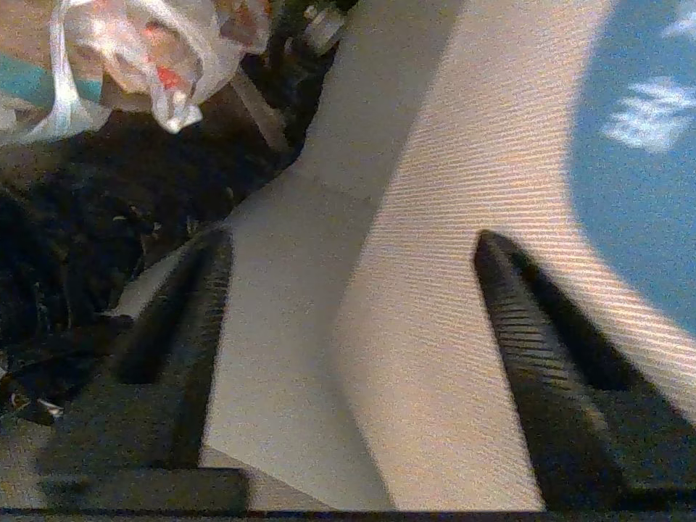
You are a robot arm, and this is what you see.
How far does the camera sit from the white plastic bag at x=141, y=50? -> 26.6 cm.
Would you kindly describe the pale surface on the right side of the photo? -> A light surface with fine ridges or stripes
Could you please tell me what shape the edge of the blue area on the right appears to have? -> Curved, like part of a circle
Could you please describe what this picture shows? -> Two dark gripper fingers reach toward a pale, finely striped surface with a blue patch, beside a grey surface, with a crumpled whitish plastic bag and dark, shiny, wrinkled material at the left.
